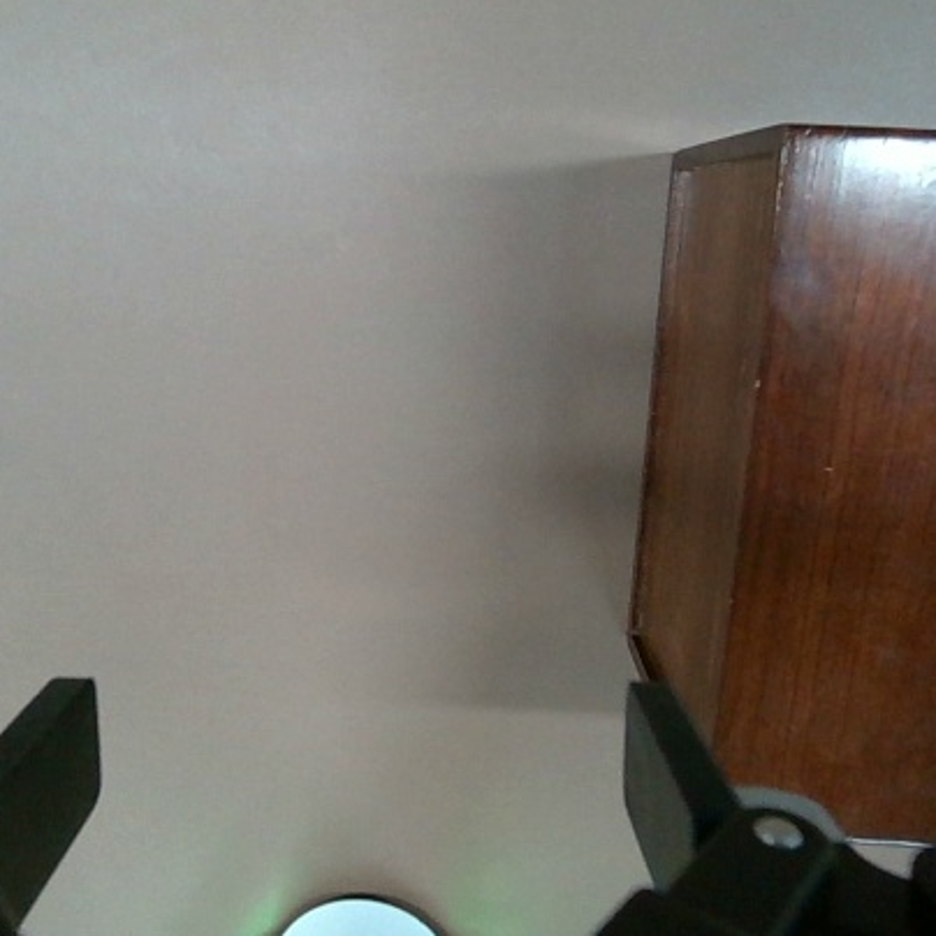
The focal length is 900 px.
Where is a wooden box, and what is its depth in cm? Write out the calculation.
Pixel: (923, 494)
Endpoints: (886, 835), (912, 133)
Size in pixels = sqrt((912 - 886)^2 + (835 - 133)^2) = 702 px
Actual size ≈ 33.7 cm
Distance = focal length * actual size / size in pixels = 900 * 33.7 / 702 = 43.2 cm
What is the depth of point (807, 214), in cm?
38.9
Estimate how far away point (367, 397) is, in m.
0.63
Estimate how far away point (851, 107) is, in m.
0.58
